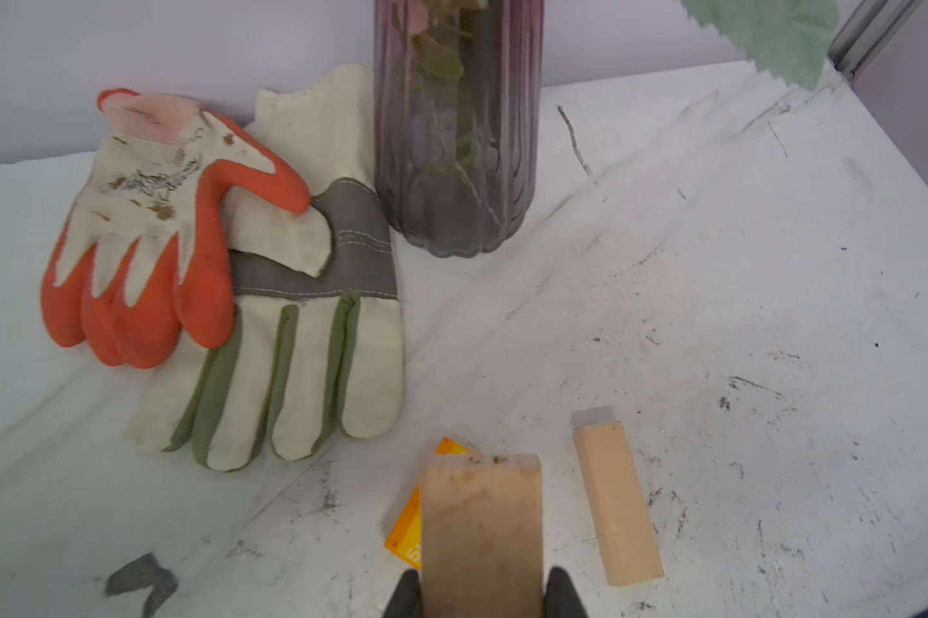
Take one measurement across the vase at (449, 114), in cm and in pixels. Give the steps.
Actual size: about 8.5 cm
Endpoints: (373, 113), (536, 116)
Size in the image = sqrt((536 - 373)^2 + (116 - 113)^2) = 163 px
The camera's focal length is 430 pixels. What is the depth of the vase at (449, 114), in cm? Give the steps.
Depth = focal length * actual size / size in the image = 430 * 8.5 / 163 = 22.4 cm
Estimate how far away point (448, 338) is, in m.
0.267
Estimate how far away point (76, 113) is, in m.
0.303
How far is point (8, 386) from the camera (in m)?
0.237
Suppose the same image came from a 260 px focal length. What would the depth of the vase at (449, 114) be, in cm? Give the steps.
Depth = focal length * actual size / size in the image = 260 * 8.5 / 163 = 13.6 cm
